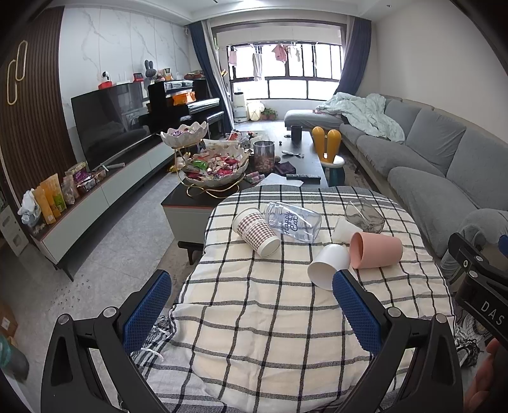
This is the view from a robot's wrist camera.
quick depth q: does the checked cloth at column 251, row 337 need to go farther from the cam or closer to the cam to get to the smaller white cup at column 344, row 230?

farther

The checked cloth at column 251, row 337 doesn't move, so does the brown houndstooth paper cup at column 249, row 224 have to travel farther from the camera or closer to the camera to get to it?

closer

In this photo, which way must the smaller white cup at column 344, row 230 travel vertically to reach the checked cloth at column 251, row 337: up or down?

down

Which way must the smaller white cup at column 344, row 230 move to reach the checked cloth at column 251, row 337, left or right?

left

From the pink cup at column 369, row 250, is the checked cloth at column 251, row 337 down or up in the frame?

down

